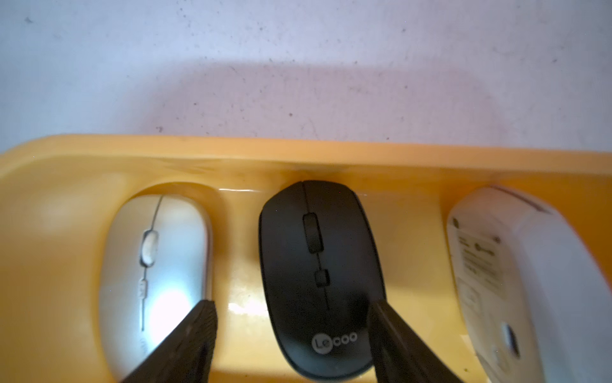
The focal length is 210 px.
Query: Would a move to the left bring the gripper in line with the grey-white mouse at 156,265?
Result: yep
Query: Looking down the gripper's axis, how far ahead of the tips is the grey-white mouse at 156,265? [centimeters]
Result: 1.8 cm
